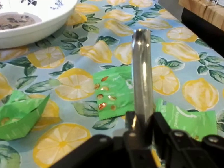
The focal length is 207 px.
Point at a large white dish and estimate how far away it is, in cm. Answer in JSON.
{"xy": [39, 36], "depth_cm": 41.6}
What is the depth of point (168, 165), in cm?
12.9
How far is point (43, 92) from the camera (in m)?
0.346
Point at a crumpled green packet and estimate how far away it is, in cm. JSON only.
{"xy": [14, 117], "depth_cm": 28.5}
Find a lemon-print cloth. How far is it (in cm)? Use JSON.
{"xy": [151, 24], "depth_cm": 55.3}
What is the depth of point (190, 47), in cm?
47.3
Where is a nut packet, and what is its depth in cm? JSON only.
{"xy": [112, 94], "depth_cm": 33.8}
